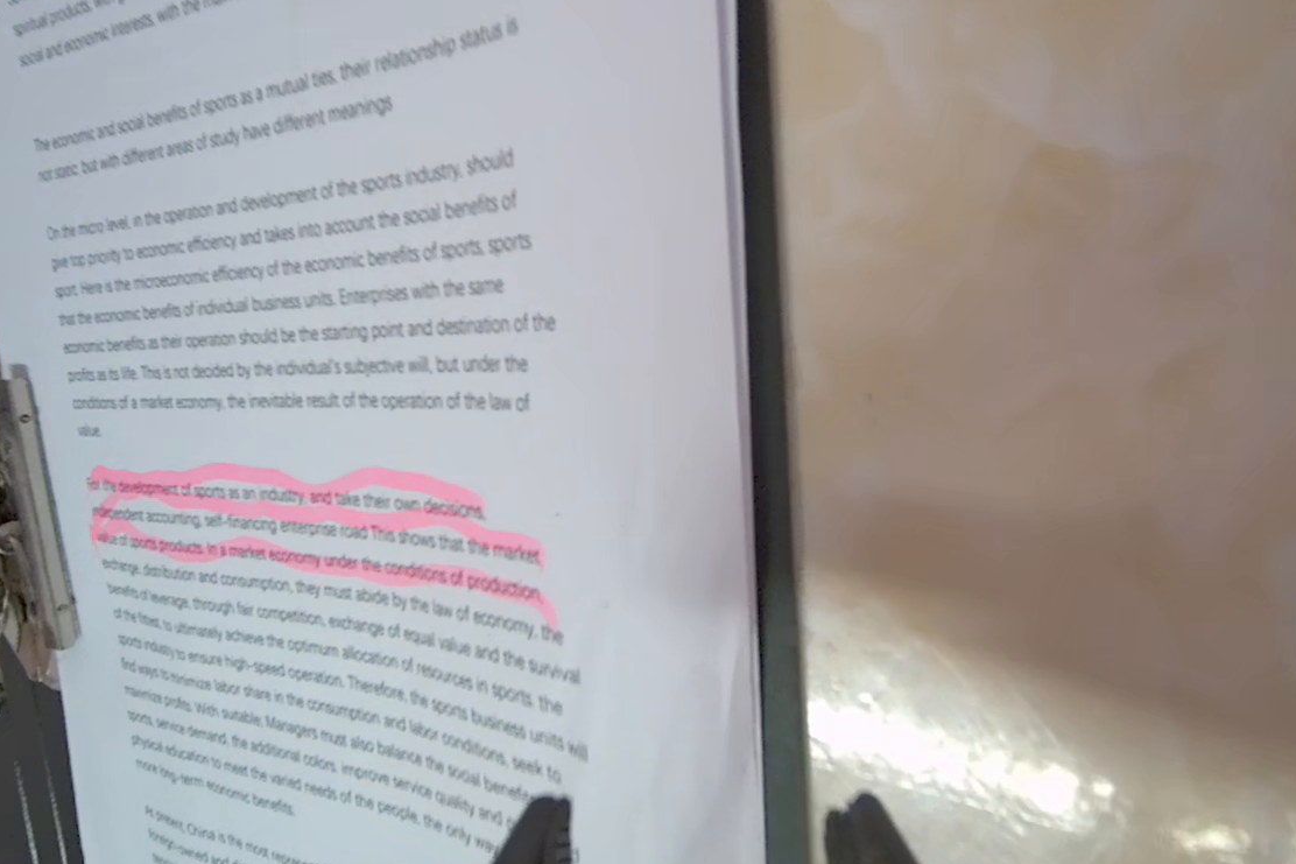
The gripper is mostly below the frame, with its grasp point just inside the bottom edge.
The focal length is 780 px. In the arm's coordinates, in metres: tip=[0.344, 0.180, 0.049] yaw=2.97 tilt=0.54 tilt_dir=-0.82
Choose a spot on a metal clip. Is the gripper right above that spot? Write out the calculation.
Metal clip: at (8, 525)
Going straight down, the gripper lands at: (784, 687)
Offset right in the picture ≈ -0.219 m
Offset up in the picture ≈ -0.001 m
Picture right, in the arm's axes = (cos(yaw), sin(yaw)) = (cos(2.97), sin(2.97)) = (-0.985, 0.171)
Picture up, in the arm's axes = (-sin(yaw), cos(yaw)) = (-0.171, -0.985)
Move = offset right × picture right + offset up × picture up = -0.219 × (-0.985, 0.171) + (-0.001) × (-0.171, -0.985) = (0.216, -0.036) m
Goal = tip + move = (0.344, 0.180) + (0.216, -0.036) = (0.560, 0.144) m
Distance to move = √(0.216² + (-0.036)²) = 0.219 m
Lined up (within 0.02 m)? 0.219 ≥ 0.02, so no
